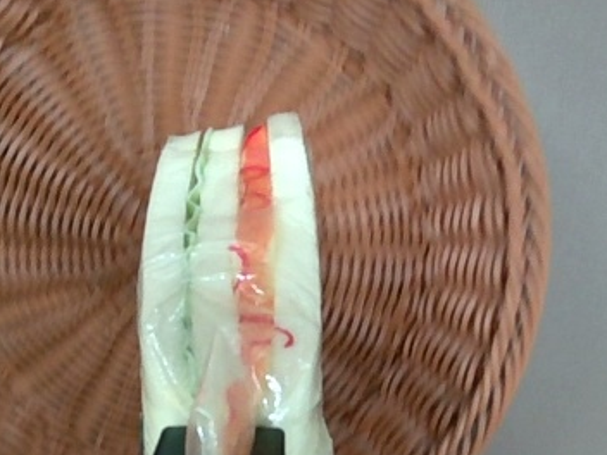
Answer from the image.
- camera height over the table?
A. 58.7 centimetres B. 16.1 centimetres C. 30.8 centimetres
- C
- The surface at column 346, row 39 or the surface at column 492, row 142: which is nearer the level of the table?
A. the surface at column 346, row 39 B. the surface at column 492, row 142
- A
